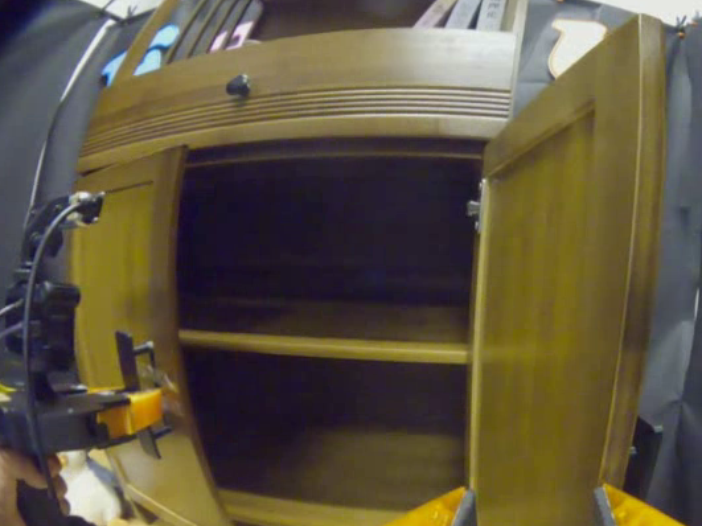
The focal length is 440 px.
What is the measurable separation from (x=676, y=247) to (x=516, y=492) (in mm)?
1009

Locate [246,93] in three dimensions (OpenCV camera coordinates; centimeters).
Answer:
(-13.6, -21.0, 43.5)

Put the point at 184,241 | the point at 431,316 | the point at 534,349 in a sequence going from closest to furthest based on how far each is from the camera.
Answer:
the point at 534,349, the point at 431,316, the point at 184,241

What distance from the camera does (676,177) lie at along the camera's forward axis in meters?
0.871

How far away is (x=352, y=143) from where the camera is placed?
407 millimetres

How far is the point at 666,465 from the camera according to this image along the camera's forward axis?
820mm

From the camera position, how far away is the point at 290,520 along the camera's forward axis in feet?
1.631

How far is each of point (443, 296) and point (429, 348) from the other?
0.270 meters

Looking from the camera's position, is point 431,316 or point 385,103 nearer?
point 385,103

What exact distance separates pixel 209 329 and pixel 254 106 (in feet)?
0.958

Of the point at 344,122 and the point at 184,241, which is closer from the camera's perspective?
the point at 344,122

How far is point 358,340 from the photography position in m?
0.452

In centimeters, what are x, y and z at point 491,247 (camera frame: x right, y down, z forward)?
(11.1, -1.5, 32.6)

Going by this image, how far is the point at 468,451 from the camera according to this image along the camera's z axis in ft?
1.275

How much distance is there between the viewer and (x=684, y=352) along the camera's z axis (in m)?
0.848

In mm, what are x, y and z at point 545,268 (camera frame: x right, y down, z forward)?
(90, 2, 183)

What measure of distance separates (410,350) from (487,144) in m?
0.235

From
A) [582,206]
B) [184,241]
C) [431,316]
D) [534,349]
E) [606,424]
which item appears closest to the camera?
[606,424]

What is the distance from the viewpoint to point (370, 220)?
69.8 cm

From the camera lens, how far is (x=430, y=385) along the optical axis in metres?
0.748

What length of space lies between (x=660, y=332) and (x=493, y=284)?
93.0 cm

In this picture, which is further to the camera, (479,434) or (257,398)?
(257,398)

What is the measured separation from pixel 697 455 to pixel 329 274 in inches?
39.99
